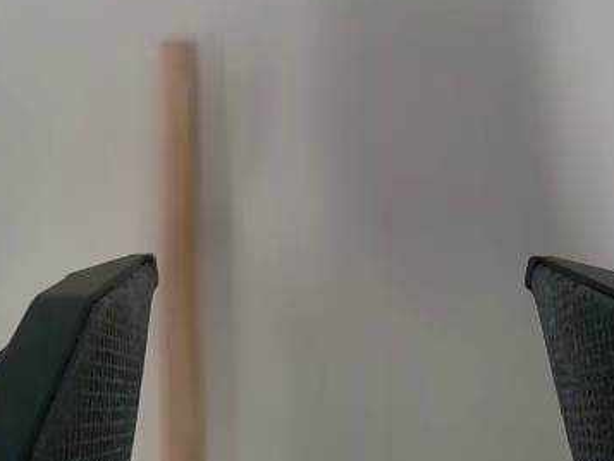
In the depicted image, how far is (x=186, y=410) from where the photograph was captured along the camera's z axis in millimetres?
135

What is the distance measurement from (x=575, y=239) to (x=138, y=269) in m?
0.110

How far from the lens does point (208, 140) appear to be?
14.7 cm

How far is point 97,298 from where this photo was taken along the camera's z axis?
78mm

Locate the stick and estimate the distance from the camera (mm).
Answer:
(181, 327), 139 mm

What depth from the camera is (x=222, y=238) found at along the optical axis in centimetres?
14.5

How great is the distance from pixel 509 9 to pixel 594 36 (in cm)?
2.4

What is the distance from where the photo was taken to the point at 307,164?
0.151 m

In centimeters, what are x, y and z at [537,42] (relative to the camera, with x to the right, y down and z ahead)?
(5.7, -4.7, 17.1)

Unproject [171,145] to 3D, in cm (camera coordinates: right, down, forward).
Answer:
(-2.9, -1.8, 14.4)

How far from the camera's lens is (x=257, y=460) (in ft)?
0.436

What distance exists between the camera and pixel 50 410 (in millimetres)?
62

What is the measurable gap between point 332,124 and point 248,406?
64 mm

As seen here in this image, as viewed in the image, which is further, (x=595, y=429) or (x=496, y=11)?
(x=496, y=11)

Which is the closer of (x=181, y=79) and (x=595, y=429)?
(x=595, y=429)

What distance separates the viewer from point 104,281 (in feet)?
0.274

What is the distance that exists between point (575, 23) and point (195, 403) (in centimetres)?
13.1
